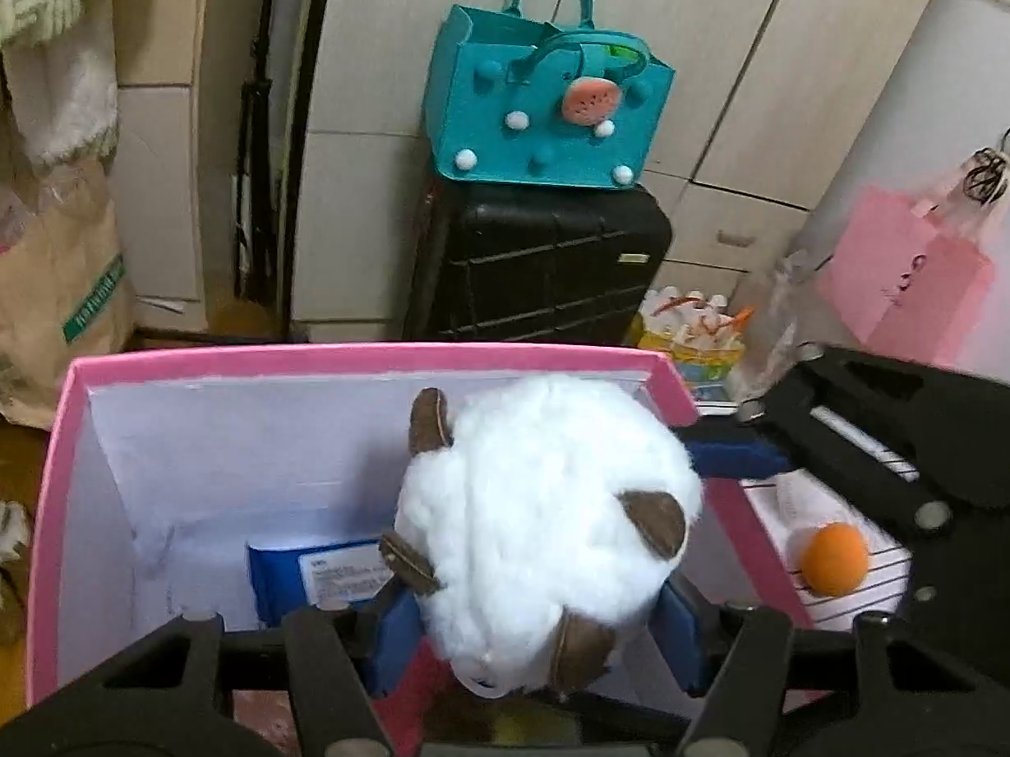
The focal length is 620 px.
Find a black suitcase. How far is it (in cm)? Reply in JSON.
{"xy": [514, 262], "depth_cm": 80.5}
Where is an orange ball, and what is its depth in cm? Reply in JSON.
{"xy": [834, 563], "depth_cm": 30.1}
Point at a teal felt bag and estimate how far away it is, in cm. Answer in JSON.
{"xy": [523, 99], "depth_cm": 66.4}
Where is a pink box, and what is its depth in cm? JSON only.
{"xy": [181, 459], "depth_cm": 18.6}
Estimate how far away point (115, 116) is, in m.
0.706
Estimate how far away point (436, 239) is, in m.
0.789
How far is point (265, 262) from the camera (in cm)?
113.4
